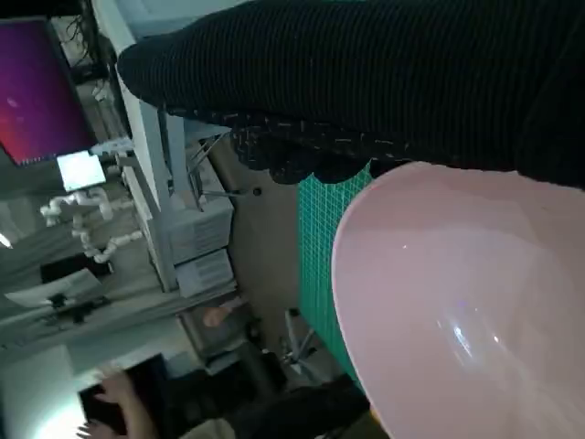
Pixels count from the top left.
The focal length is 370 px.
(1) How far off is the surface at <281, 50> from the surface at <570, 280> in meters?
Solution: 0.174 meters
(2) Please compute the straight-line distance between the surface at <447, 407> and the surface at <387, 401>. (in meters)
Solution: 0.033 meters
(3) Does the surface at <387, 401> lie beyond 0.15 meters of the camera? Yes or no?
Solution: yes
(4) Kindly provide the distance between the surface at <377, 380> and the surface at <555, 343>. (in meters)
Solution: 0.094 meters
